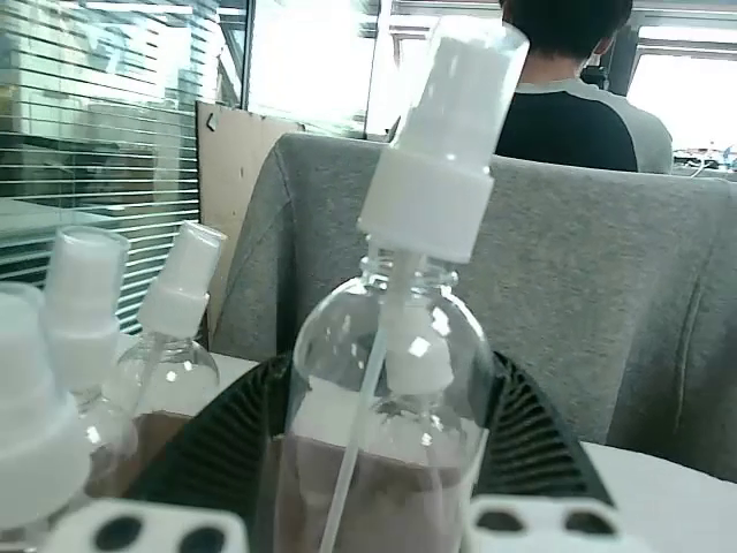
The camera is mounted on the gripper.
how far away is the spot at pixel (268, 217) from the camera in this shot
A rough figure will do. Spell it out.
forty-seven centimetres
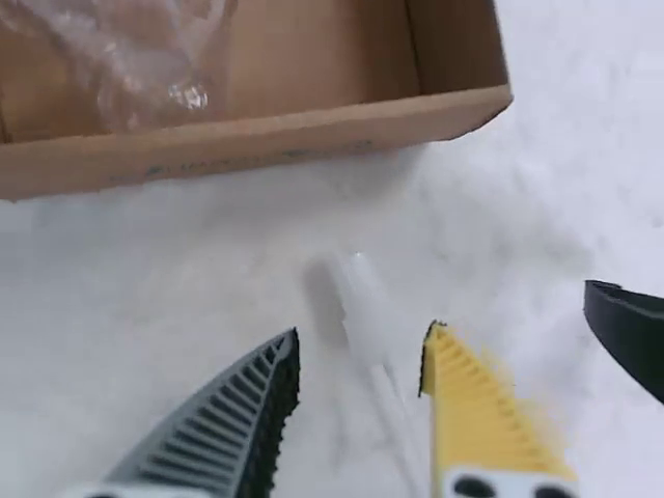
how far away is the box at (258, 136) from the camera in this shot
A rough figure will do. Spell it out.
thirteen centimetres
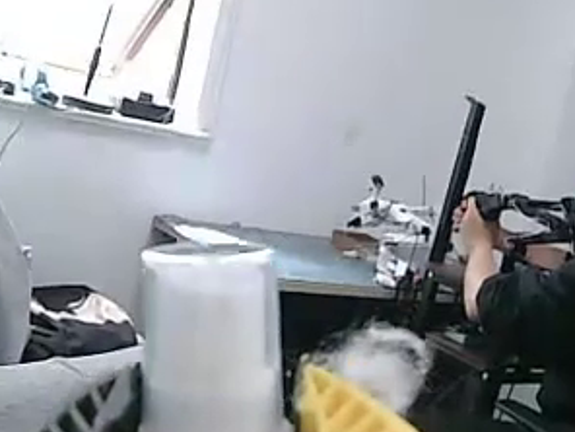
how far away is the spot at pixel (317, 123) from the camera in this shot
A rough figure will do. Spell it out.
two hundred ninety-five centimetres
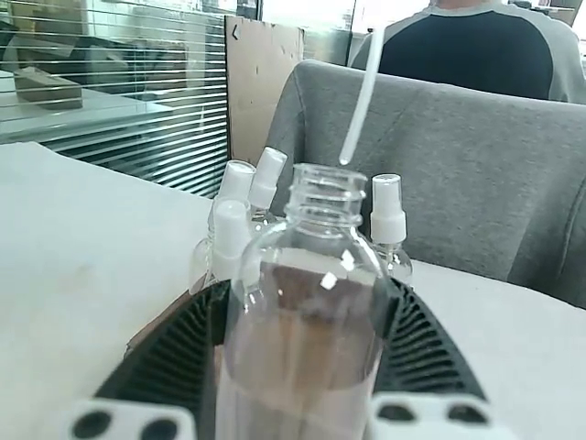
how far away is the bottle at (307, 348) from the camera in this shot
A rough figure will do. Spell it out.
eleven centimetres
